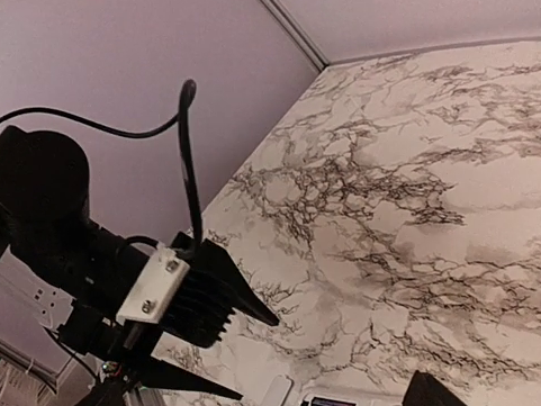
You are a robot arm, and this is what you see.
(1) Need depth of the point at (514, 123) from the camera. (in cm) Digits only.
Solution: 38
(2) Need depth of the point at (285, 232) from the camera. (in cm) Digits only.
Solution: 56
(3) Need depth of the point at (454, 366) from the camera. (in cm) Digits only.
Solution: 27
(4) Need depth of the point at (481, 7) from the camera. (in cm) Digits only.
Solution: 49
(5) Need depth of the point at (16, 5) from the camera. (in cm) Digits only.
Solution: 60
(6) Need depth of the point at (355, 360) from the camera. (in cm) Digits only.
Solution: 34
